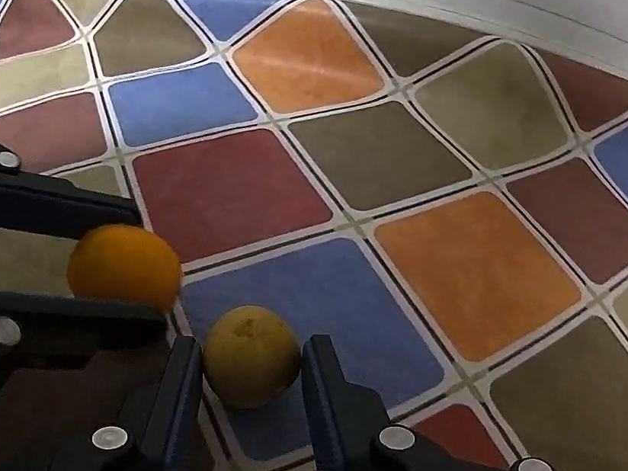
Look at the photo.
**Give the depth of the yellow fruit at pixel (251, 350) relative to the camera. No need to be exact. Reply in plain English.**
I'd say 11 cm.

**Does a 1 cm opening suffice to grasp the yellow fruit at pixel (251, 350) across its width? Write 1 for yes and 0 for no.**
0

